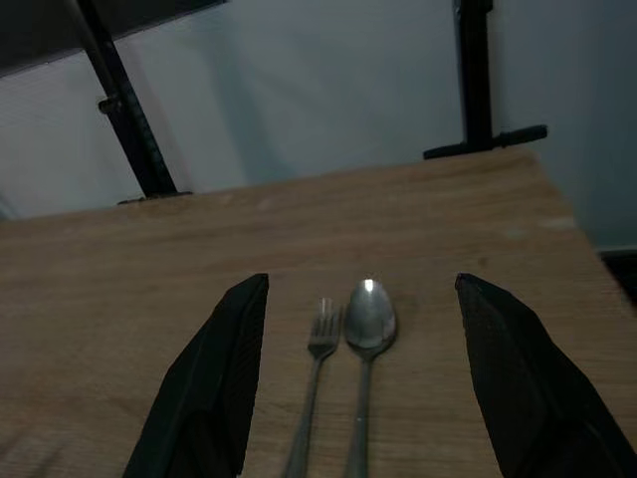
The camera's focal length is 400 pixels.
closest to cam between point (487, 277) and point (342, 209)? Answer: point (487, 277)
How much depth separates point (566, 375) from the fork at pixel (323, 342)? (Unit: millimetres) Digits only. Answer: 231
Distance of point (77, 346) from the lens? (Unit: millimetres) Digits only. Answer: 397
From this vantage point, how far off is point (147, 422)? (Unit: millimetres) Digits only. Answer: 65
